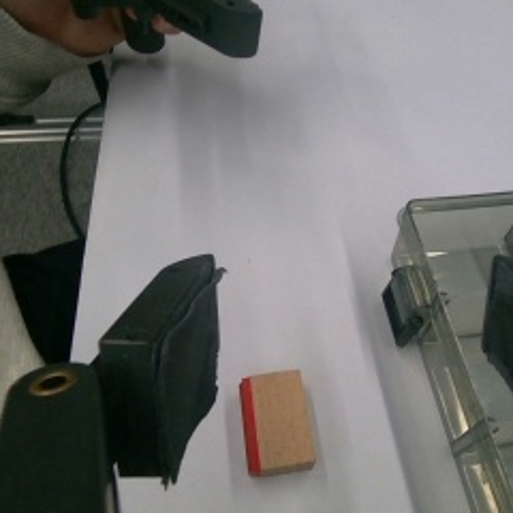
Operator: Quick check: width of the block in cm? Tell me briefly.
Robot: Roughly 2.5 centimetres.
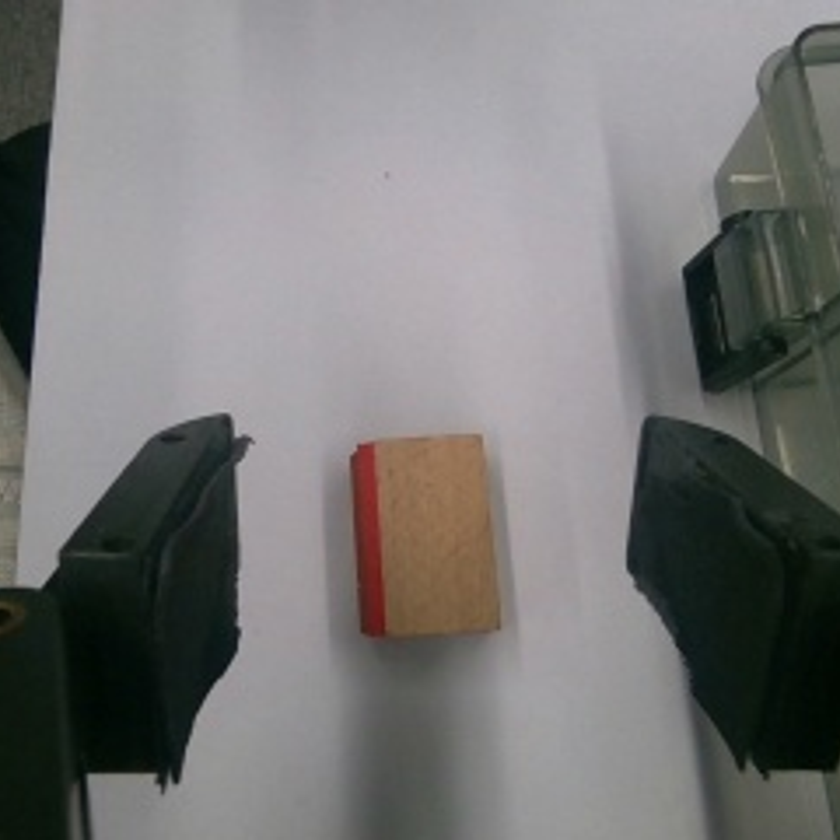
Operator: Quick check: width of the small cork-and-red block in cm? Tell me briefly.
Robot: Roughly 2.5 centimetres.
